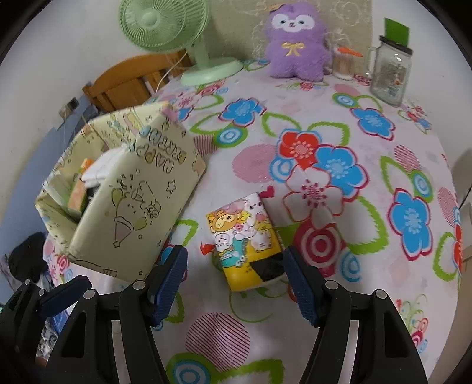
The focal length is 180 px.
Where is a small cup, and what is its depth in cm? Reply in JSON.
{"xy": [343, 63], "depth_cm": 25.1}
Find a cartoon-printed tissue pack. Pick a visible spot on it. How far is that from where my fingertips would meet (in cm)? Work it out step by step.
Where the fingertips would meet: at (236, 252), depth ~ 12.9 cm
Cartoon-printed tissue pack: at (246, 239), depth ~ 14.0 cm
Forward = object depth - fingertip depth = 14.0 - 12.9 = 1.1 cm
Right of the fingertips ~ 0.8 cm
Down from the fingertips ~ -0.7 cm
Distance = sqrt(forward**2 + right**2 + down**2) = sqrt(1.1**2 + 0.8**2 + (-0.7)**2) = 1.5 cm
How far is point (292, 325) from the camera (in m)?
0.117
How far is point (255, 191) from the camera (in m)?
0.186
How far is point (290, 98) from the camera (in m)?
0.264
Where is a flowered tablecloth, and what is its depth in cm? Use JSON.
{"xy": [339, 124], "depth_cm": 21.3}
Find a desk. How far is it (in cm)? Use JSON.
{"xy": [383, 183], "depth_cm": 15.6}
